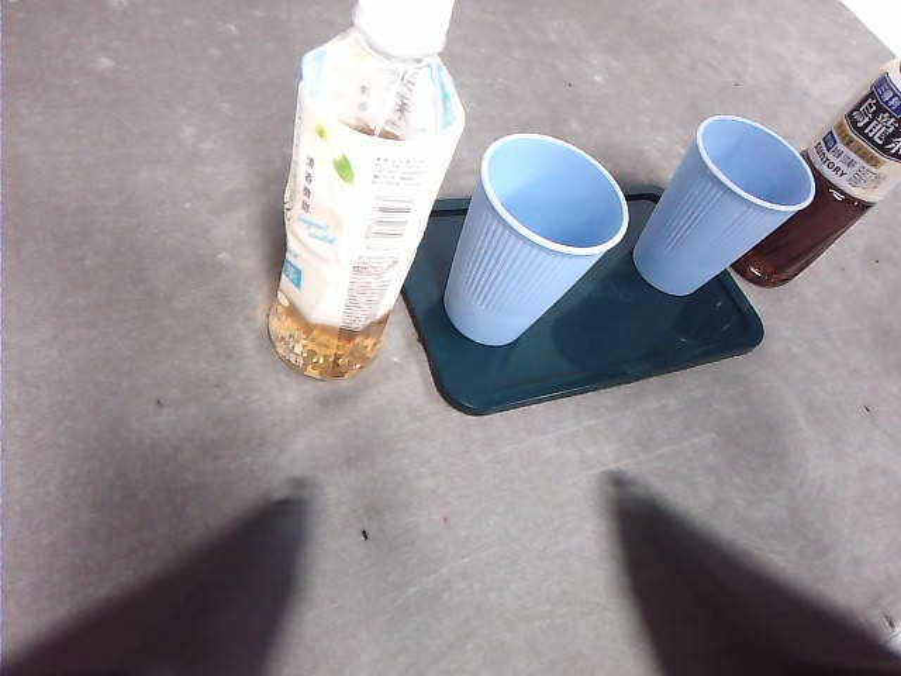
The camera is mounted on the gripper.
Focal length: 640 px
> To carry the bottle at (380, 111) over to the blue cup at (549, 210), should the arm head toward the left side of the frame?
No.
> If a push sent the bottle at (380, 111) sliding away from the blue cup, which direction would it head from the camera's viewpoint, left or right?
Left.
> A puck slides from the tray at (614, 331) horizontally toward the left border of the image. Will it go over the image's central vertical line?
Yes.
